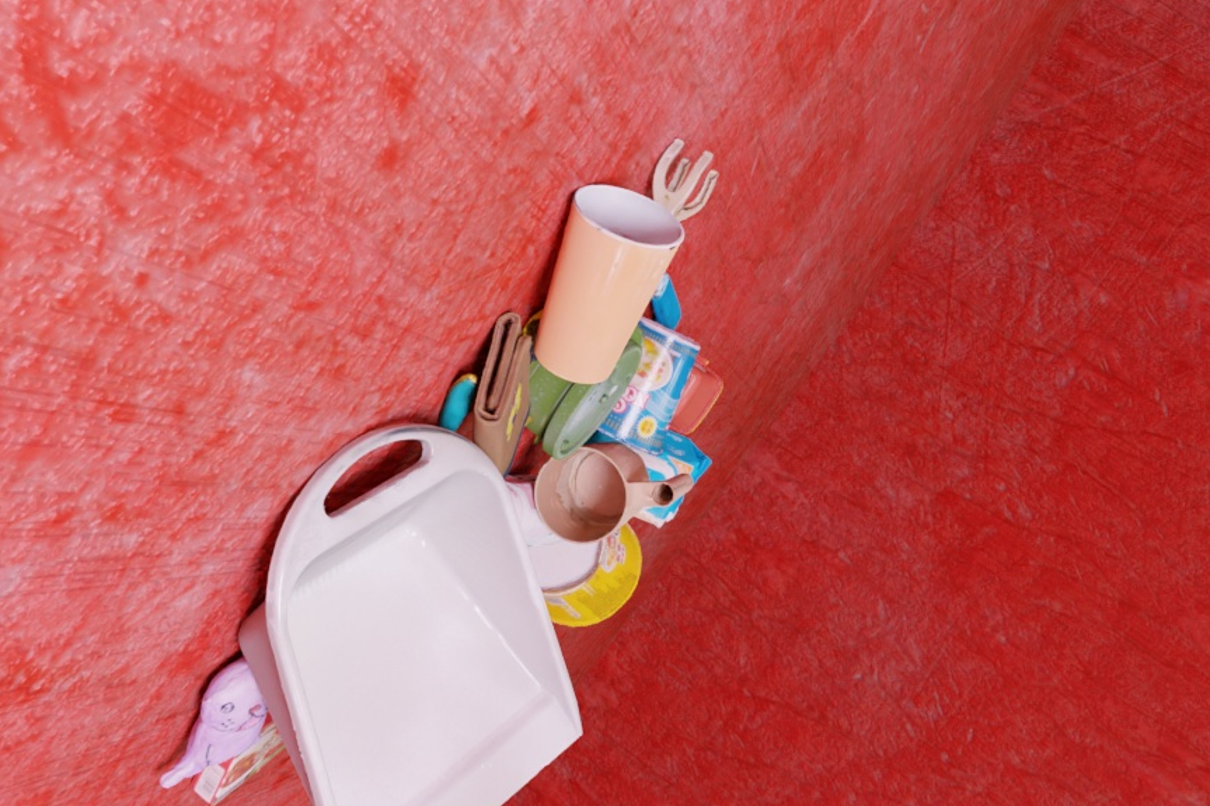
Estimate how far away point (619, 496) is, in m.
1.10
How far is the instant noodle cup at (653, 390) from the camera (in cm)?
120.7
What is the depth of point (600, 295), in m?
0.84
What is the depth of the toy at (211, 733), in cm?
86.7
